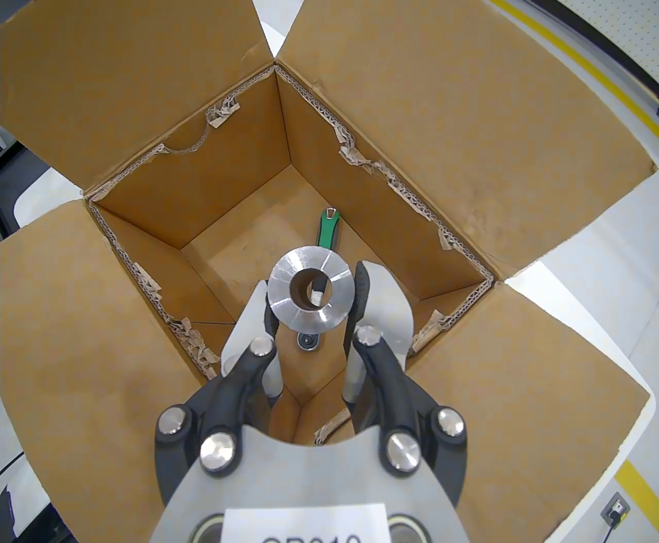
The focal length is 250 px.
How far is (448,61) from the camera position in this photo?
0.16 metres

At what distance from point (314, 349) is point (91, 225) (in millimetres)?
273

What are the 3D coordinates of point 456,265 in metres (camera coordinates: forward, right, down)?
(0.221, 0.115, -0.008)

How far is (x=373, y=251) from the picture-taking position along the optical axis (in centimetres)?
36.1

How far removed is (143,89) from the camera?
0.20 metres

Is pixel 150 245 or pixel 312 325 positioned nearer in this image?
pixel 312 325

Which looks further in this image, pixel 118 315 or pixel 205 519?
pixel 118 315

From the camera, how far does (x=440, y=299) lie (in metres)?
0.27

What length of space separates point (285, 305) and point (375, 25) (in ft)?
0.75

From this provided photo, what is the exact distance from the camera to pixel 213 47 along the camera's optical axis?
20.7cm

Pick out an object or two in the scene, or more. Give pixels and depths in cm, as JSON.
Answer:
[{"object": "box", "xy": [216, 170], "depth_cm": 30.4}, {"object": "green handle", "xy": [325, 234], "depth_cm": 34.5}]

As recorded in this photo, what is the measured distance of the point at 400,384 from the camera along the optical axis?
7.4 cm

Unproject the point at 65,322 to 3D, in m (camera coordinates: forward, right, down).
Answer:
(0.183, -0.202, 0.036)

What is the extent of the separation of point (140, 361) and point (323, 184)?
0.28m

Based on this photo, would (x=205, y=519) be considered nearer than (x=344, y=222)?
Yes

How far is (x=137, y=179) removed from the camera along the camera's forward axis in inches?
9.57

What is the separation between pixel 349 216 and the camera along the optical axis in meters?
0.34
